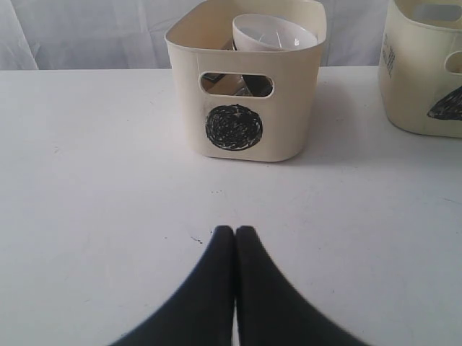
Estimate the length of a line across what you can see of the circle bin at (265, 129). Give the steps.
Real size ≈ 15.5 cm
Edges: (175, 80), (316, 80)
Size in the image = 316 − 175 = 141 px
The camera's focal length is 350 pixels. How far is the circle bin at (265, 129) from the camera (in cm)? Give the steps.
Depth = focal length × real size / size in the image = 350 × 15.5 / 141 = 38.5 cm
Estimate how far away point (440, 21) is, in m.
0.547
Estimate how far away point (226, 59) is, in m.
0.351
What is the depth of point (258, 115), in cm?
39.0
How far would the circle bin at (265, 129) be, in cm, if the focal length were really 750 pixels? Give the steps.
Depth = focal length × real size / size in the image = 750 × 15.5 / 141 = 82.4 cm
